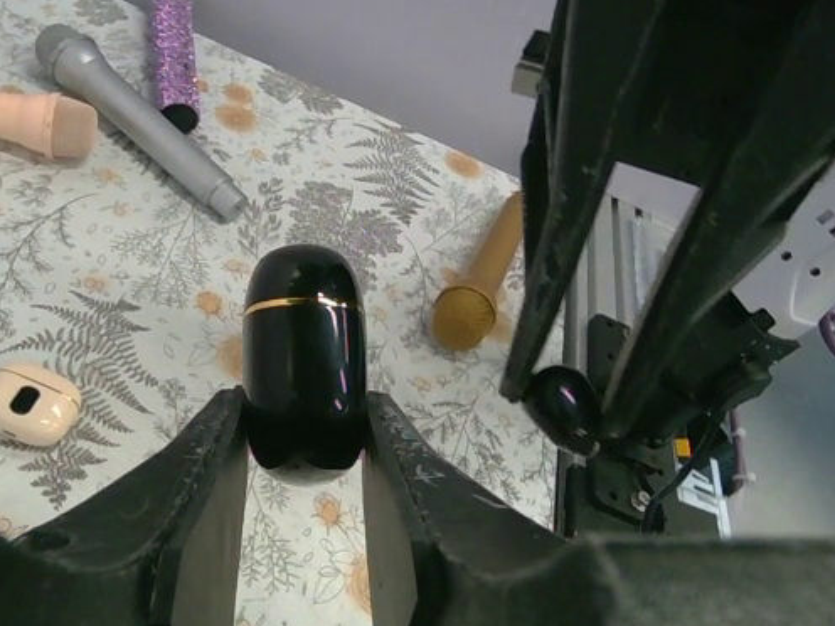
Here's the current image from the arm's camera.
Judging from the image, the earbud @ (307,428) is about 42 mm long.
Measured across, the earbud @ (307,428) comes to 21 mm.
